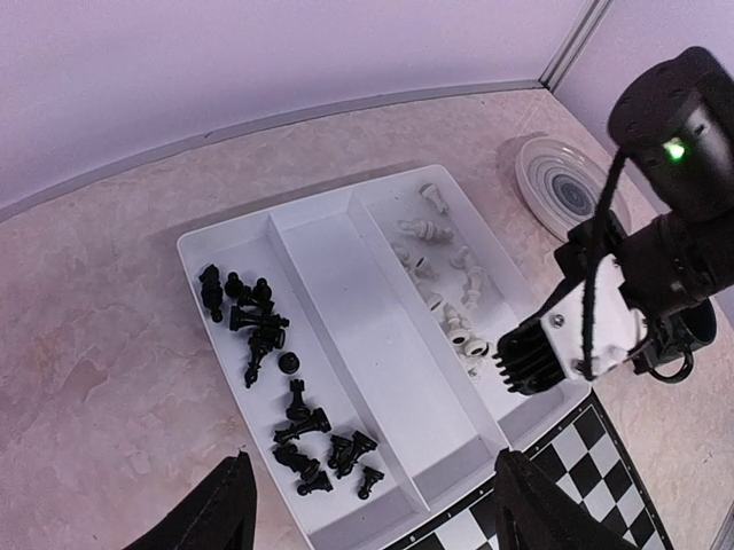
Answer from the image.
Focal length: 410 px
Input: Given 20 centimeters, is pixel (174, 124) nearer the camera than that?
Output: No
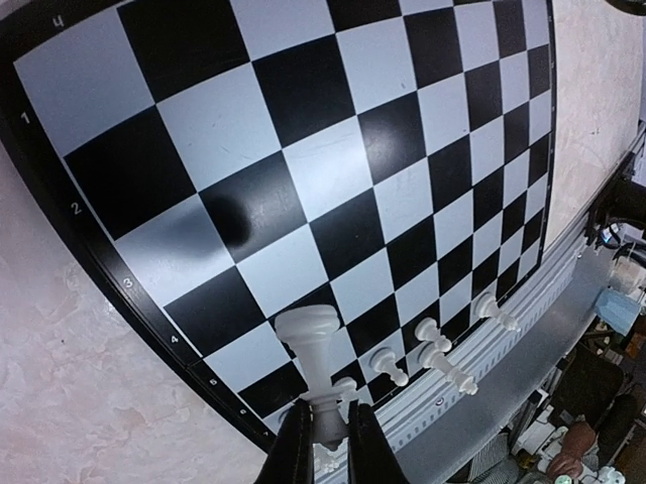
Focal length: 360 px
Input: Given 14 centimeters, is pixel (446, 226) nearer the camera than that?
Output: No
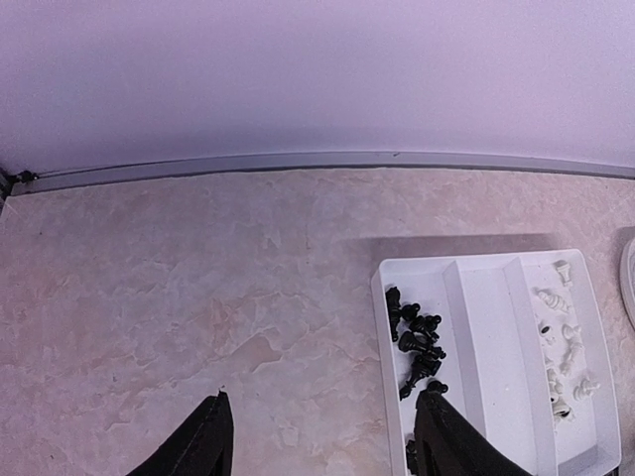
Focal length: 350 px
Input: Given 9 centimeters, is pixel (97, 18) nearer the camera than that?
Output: No
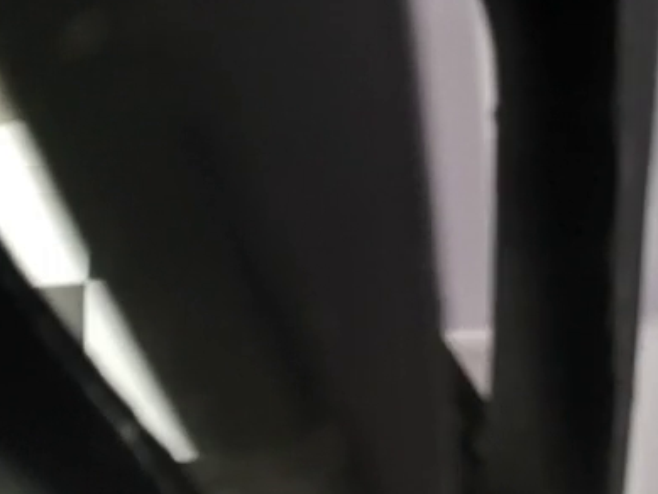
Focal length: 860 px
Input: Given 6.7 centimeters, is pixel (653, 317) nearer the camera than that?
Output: No
